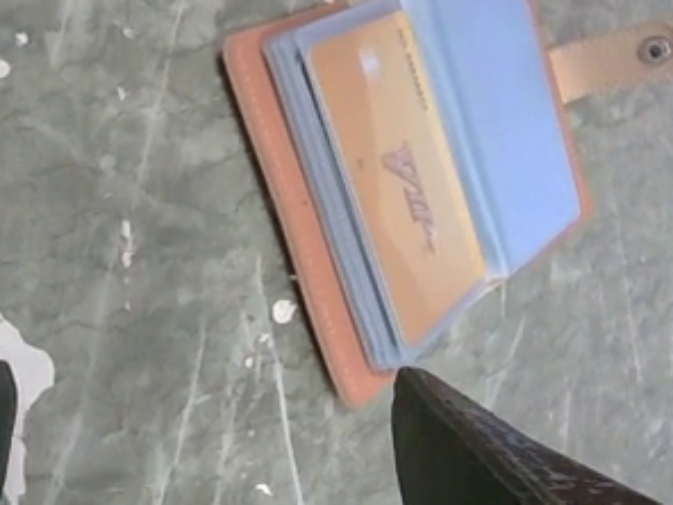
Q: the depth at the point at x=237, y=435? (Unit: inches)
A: 8.7 inches
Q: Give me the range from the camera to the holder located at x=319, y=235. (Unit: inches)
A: 9.4 inches
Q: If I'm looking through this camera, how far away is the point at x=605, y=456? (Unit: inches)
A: 14.4 inches
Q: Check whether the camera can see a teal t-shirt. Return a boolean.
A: false
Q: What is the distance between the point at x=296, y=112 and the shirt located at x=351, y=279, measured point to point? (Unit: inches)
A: The camera can't see the shirt from here.
